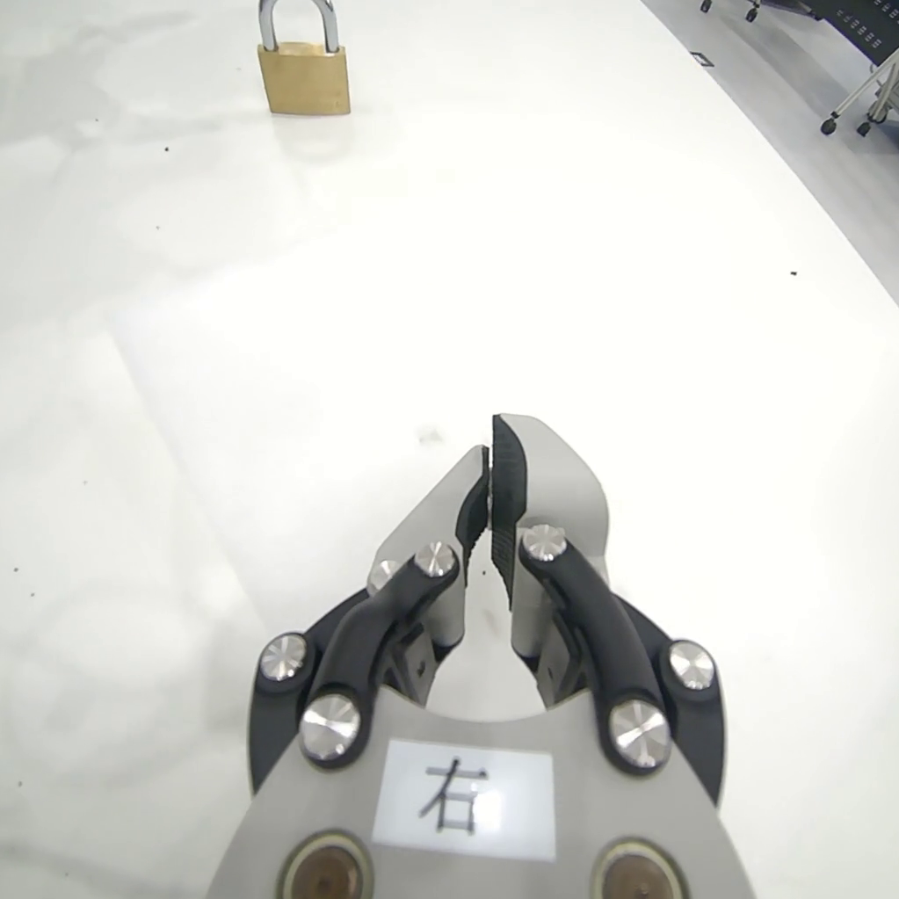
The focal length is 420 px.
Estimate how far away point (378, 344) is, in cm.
19.2
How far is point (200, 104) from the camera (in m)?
0.230
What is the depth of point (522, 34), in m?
0.297
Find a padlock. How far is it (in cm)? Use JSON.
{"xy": [305, 71], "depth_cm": 22.0}
